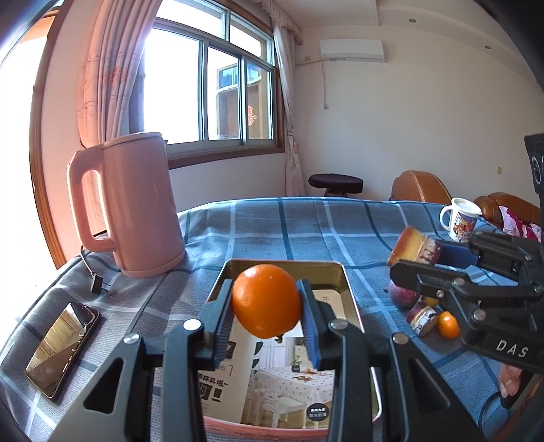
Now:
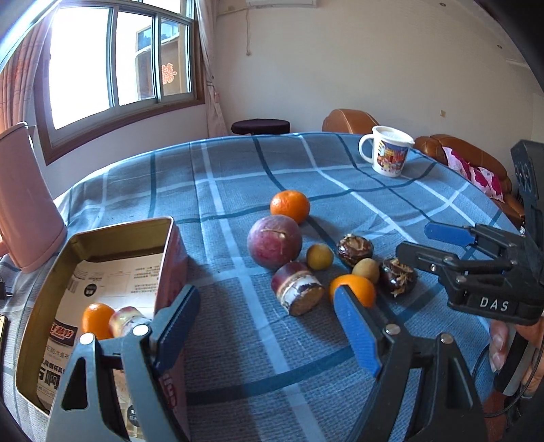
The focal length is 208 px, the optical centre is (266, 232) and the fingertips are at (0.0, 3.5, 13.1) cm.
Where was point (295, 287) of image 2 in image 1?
[427, 315]
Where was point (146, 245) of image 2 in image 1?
[309, 281]
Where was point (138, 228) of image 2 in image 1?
[304, 266]
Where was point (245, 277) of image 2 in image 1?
[385, 312]
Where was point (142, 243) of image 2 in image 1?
[305, 279]
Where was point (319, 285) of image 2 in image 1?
[438, 315]
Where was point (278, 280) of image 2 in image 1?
[414, 312]
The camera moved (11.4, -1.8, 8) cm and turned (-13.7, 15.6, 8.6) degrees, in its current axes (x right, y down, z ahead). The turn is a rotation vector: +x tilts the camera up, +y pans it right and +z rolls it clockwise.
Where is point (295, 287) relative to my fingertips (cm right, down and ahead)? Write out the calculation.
In image 1: (427, 315)
Lens distortion: too large to triangulate
Depth by eye ≈ 14.3 cm
Right of the camera ≈ 2.1 cm
Down from the camera ≈ 3.9 cm
From the fingertips = (right, down, depth) − fingertips = (2.1, 3.9, 14.3) − (0.0, 3.5, 13.1) = (2.1, 0.4, 1.2) cm
Between the fingers? maybe
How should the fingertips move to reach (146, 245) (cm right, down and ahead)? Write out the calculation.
In image 1: (309, 281)
Lens distortion: too large to triangulate
Depth by eye ≈ 20.4 cm
Right of the camera ≈ -13.4 cm
Down from the camera ≈ 1.4 cm
From the fingertips = (right, down, depth) − fingertips = (-13.4, 1.4, 20.4) − (0.0, 3.5, 13.1) = (-13.4, -2.1, 7.3) cm
Between the fingers? no
